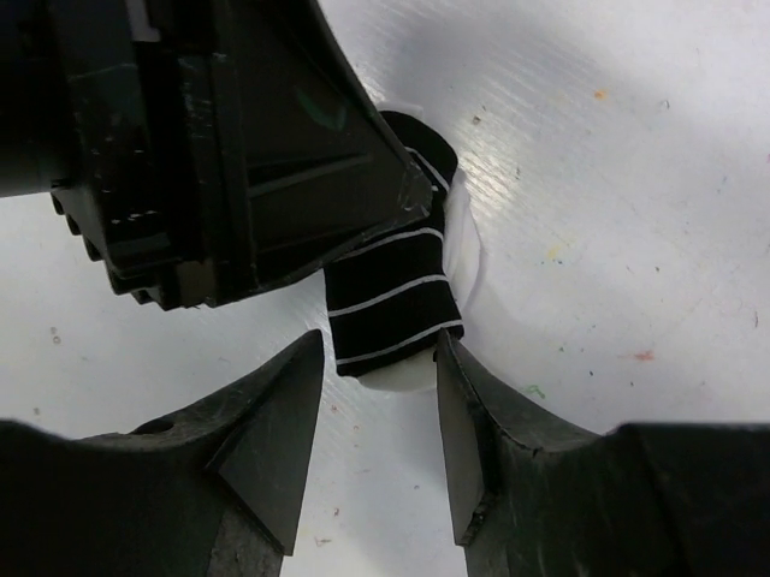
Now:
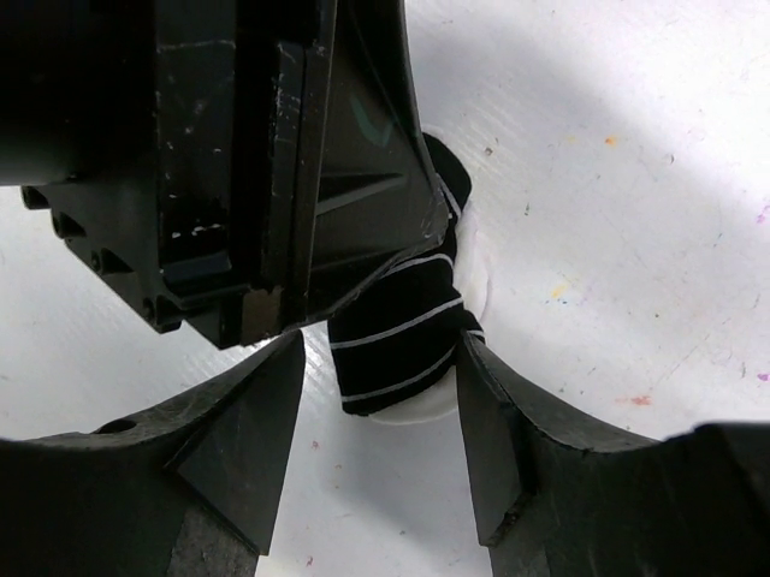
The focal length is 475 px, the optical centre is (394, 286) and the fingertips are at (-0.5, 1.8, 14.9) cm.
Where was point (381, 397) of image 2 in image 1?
[372, 360]
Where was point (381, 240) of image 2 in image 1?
[347, 217]
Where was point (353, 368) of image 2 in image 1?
[345, 333]
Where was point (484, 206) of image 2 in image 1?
[476, 174]
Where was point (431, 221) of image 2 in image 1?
[409, 195]
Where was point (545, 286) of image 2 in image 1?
[540, 248]
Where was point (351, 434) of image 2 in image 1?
[365, 399]
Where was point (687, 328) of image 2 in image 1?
[691, 280]
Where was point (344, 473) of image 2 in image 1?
[362, 433]
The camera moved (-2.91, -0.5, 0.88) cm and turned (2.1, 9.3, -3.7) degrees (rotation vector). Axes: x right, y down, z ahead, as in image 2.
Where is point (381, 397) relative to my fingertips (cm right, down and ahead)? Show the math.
Match in image 1: (372, 360)
Lens distortion: small
Without the rotation = (372, 360) rotated by (-2.1, -9.3, 3.7) degrees = (288, 376)
Disparity in x = 288 - 381 = -93 px
Pixels from centre = 288 - 394 = -106 px
Depth = (focal length * move right - pixels from centre * move ahead) / disparity = (475 * (-2.91) - (-106) * 0.88) / (-93) = (-1382.25 - (-93.28)) / (-93) = -1288.97 / (-93) = 13.9 cm
Right of the camera = (x - centre x) * depth / focal length = (381 - 394) * 13.9 / 475 = -0.4 cm
Down from the camera = (y - centre y) * depth / focal length = (397 - 286) * 13.9 / 475 = 3.2 cm
Offset = (right, down, depth) - fingertips = (-0.4, 3.2, 13.9) - (-0.5, 1.8, 14.9) = (0.1, 1.4, -1.0) cm
If I closed now, would that point be between the fingertips? yes
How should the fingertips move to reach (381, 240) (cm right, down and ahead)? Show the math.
Match in image 1: (347, 217)
Lens distortion: small
Without the rotation = (347, 217) rotated by (-2.1, -9.3, 3.7) degrees = (272, 227)
Disparity in x = 272 - 381 = -109 px
Pixels from centre = 272 - 394 = -122 px
Depth = (focal length * move right - pixels from centre * move ahead) / disparity = (475 * (-2.91) - (-122) * 0.88) / (-109) = (-1382.25 - (-107.36)) / (-109) = -1274.89 / (-109) = 11.7 cm
Right of the camera = (x - centre x) * depth / focal length = (381 - 394) * 11.7 / 475 = -0.3 cm
Down from the camera = (y - centre y) * depth / focal length = (240 - 286) * 11.7 / 475 = -1.1 cm
Offset = (right, down, depth) - fingertips = (-0.3, -1.1, 11.7) - (-0.5, 1.8, 14.9) = (0.2, -2.9, -3.2) cm
If I closed now, would that point be between the fingertips? no
